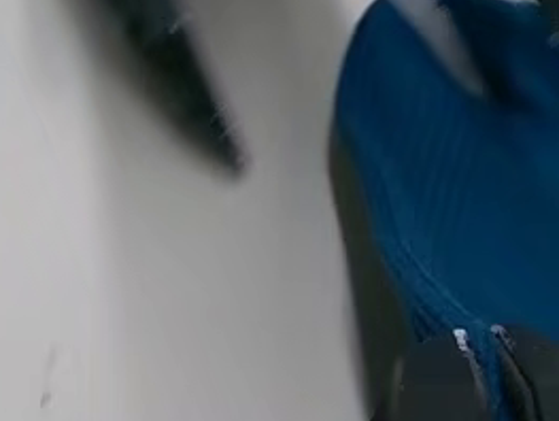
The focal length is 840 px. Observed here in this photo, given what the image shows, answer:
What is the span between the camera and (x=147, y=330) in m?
0.151

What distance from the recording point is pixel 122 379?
14.4 cm

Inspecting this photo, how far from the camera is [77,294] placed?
5.96 inches

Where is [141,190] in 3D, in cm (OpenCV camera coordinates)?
(-2.6, -0.4, 16.8)

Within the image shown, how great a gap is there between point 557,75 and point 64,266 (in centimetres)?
12.5

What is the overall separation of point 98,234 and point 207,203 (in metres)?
0.023

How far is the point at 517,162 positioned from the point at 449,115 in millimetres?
19

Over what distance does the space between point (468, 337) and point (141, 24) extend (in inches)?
3.90

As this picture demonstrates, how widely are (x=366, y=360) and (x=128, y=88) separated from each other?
0.075 metres

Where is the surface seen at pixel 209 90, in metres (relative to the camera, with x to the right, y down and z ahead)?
(-0.013, -0.024, 0.173)

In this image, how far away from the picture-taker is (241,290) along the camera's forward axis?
0.529 feet

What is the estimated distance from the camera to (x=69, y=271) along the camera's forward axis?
0.154 metres

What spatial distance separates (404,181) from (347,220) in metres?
0.015

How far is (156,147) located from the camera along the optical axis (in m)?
0.175

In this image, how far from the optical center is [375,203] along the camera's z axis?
170 mm

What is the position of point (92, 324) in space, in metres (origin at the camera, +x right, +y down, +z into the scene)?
(-0.032, 0.020, 0.149)

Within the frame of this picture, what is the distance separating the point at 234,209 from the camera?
0.172m

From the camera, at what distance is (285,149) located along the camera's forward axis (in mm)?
185
